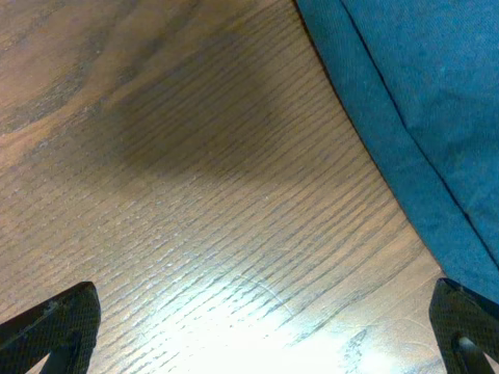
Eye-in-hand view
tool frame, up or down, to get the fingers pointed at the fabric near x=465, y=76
Up
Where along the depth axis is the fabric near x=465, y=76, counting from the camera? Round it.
~0.18 m
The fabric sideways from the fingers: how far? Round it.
Right 0.11 m
